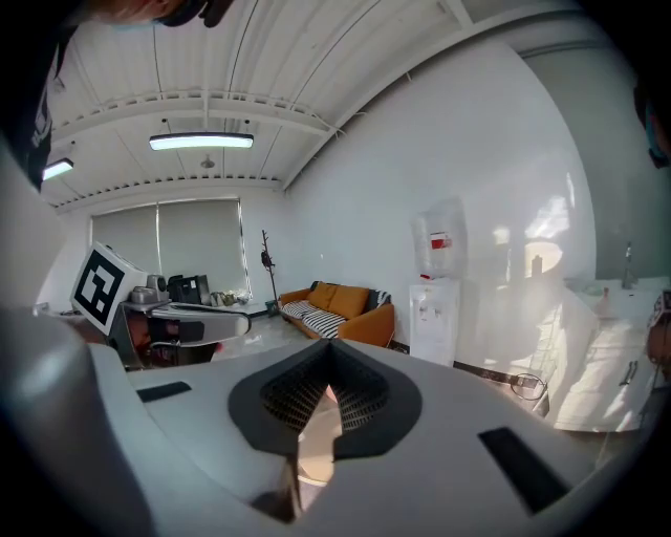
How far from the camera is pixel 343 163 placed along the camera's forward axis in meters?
1.817

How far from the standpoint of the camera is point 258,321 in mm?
2740

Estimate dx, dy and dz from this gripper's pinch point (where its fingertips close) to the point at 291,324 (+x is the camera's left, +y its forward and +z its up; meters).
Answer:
(0.702, 2.374, -0.966)

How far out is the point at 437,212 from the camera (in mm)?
880

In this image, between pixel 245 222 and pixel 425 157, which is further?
pixel 245 222

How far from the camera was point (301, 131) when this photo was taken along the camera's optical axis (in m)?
1.789

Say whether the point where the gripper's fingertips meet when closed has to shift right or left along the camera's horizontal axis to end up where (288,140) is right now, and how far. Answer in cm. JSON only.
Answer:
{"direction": "left", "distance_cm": 66.3}

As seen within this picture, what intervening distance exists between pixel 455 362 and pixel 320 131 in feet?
9.322

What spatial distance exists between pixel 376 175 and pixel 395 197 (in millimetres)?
339

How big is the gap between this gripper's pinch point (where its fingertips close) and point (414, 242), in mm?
1118

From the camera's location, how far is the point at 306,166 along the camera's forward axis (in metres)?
2.544

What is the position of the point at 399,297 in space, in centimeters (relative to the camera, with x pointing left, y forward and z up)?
(-63.7, 145.5, -33.1)

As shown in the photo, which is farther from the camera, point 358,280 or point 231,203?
point 231,203

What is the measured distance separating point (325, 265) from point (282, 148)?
2000 millimetres

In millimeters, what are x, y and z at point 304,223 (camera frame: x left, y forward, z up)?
(550, 2818, 724)

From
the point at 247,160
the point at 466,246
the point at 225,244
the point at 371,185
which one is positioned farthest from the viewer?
the point at 225,244

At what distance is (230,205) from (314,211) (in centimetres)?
186.2

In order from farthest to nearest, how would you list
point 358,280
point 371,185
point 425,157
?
1. point 358,280
2. point 371,185
3. point 425,157

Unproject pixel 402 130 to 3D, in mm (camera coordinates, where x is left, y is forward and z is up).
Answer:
(-620, 1133, 1223)

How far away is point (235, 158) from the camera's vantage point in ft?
6.723

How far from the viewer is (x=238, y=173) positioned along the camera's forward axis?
2534mm

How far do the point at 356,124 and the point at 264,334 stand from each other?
3.152m

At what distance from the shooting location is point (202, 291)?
6.008 feet

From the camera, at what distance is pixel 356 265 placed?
1.886 m

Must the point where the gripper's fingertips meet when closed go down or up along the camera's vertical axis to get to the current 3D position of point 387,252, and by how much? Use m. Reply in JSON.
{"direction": "up", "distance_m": 0.164}

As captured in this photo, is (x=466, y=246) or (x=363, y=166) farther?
(x=363, y=166)

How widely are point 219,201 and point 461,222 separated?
379.8cm
